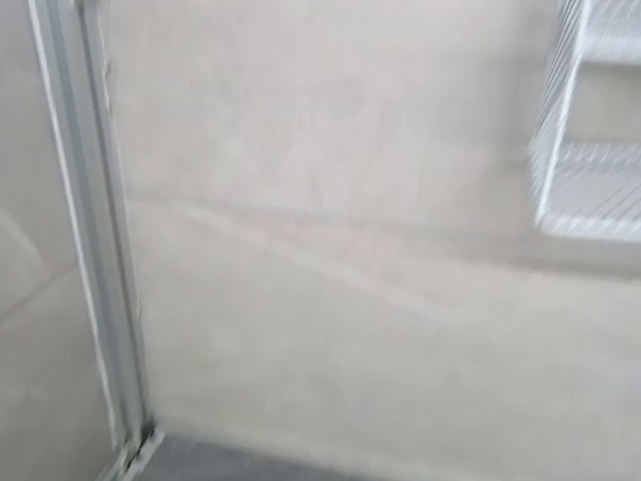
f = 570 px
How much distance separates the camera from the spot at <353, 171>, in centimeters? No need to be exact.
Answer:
about 47 cm
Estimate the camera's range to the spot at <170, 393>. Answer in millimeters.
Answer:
about 598 mm
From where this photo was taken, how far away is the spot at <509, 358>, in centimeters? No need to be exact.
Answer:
about 49 cm
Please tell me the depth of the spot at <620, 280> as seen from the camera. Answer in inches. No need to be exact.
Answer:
about 18 in
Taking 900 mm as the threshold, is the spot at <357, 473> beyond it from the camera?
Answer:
nope
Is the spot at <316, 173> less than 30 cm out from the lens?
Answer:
nope
